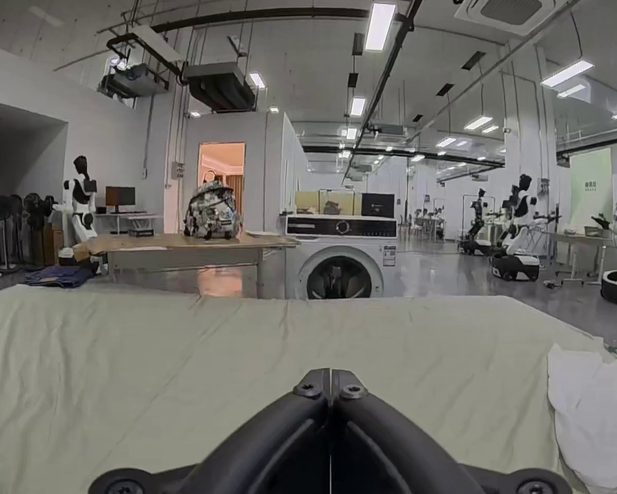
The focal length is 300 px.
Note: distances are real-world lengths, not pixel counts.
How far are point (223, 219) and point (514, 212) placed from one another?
4.12m

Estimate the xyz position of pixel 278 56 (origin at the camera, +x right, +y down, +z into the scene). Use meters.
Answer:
(-0.861, -5.003, 6.798)

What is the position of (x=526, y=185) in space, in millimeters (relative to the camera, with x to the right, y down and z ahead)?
(3153, -884, 3473)

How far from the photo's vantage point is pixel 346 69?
279.43 inches

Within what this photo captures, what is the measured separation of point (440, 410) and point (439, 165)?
309.50 inches

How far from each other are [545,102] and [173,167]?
868.3cm

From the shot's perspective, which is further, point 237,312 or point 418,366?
point 237,312

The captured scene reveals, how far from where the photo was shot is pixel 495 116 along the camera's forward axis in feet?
20.52

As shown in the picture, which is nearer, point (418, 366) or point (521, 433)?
point (521, 433)

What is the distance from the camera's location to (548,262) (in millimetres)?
4551

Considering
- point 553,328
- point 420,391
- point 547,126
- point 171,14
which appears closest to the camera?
point 420,391

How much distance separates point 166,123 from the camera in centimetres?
564.8

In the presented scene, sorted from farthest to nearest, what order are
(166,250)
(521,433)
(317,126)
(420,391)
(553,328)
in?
(317,126) > (166,250) > (553,328) > (420,391) > (521,433)

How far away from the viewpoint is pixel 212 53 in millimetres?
6101

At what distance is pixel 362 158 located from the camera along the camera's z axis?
25.082ft

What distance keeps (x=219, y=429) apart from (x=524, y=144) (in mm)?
7287

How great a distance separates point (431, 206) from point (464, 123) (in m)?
2.63

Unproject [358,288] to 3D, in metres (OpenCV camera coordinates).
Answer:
(0.273, 0.229, 1.615)

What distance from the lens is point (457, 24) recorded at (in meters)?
4.64

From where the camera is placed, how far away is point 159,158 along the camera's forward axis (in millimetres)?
5721

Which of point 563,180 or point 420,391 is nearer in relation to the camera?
point 420,391

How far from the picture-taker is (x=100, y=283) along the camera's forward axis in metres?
1.04

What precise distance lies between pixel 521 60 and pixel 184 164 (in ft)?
27.48
